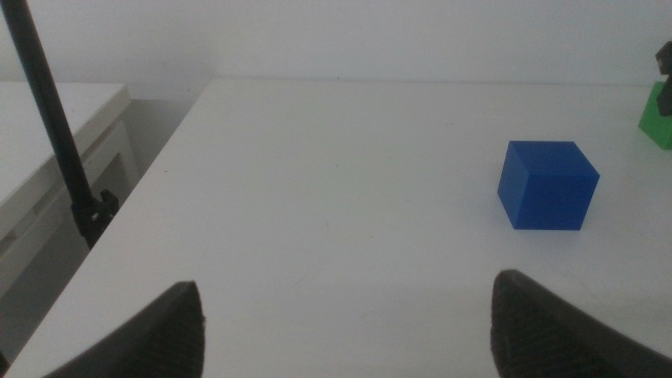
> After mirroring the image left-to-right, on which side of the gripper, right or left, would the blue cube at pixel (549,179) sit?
left
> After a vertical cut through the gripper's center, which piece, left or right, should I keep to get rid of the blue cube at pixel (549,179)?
left
